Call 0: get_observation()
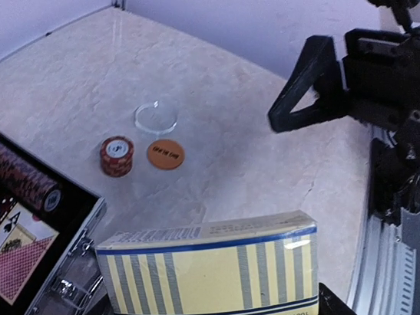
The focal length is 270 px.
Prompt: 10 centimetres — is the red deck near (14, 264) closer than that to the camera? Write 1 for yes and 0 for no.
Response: 0

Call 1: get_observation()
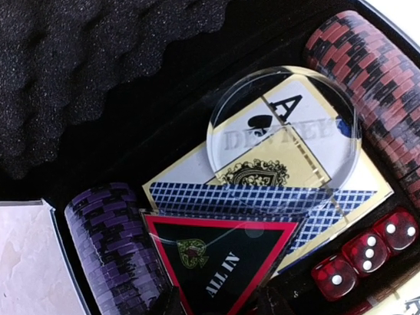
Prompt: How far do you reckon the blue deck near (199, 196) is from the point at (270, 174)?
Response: 3.0 centimetres

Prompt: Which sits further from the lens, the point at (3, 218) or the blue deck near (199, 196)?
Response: the point at (3, 218)

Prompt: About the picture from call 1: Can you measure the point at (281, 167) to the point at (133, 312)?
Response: 8.1 centimetres

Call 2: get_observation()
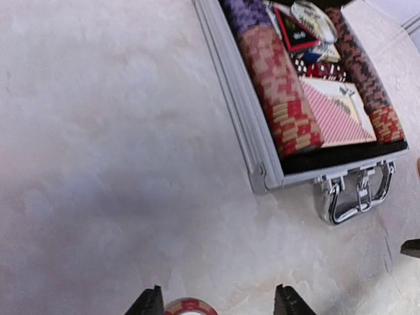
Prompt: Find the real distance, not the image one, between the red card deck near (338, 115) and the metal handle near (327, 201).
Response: 7.9 centimetres

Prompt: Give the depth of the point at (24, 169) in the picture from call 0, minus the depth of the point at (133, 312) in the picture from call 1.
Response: 15.5 centimetres

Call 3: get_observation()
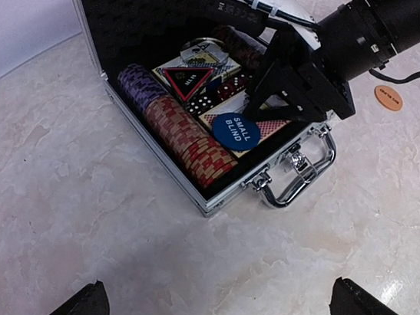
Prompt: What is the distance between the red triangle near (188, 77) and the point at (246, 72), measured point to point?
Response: 7.5 centimetres

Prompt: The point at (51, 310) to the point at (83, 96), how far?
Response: 26.6 centimetres

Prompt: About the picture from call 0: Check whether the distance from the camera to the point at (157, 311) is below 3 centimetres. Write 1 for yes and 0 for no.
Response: 0

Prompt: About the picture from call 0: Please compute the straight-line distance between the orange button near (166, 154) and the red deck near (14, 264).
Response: 22.9 centimetres

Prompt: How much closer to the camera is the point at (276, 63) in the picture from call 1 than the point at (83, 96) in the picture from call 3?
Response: 22.6 centimetres

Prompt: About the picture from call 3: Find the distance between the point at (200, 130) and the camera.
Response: 24.8 centimetres

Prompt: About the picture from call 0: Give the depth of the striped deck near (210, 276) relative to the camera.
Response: 7.0 centimetres

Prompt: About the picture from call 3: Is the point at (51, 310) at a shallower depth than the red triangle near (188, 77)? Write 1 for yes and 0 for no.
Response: 1

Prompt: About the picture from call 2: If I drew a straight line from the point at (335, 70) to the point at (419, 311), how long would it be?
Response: 30.5 centimetres

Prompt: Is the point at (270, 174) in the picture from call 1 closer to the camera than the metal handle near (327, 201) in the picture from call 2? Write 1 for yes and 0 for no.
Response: 1

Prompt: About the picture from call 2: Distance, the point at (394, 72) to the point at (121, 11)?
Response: 44.0 centimetres

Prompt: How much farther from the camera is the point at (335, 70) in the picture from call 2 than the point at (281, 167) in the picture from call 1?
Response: 15.2 centimetres

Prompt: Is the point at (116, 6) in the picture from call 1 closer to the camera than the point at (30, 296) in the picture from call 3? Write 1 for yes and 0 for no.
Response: 1

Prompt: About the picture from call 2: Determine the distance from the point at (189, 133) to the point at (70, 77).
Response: 9.2 centimetres

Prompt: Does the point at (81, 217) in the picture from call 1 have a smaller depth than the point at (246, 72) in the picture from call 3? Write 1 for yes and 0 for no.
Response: 1

